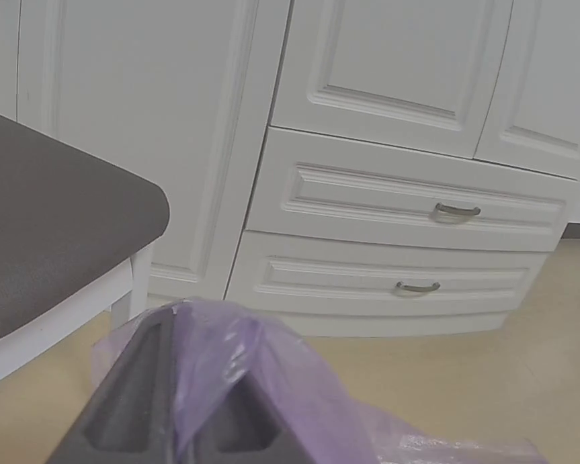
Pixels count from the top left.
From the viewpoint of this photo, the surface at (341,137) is 0.55 m away.
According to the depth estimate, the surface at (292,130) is 0.52 m from the camera.
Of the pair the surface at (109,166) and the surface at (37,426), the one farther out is the surface at (37,426).
